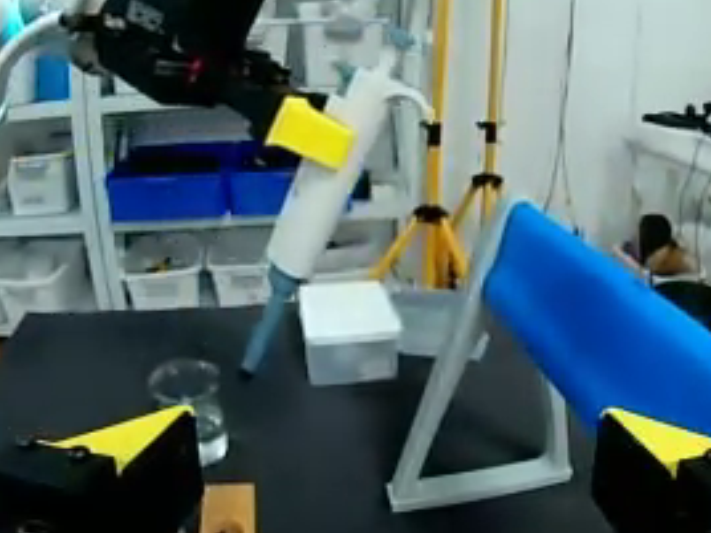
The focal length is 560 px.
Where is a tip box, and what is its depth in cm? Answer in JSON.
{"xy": [351, 332], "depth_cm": 59.1}
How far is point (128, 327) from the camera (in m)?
0.696
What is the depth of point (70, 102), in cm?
161.1
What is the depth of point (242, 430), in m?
0.518
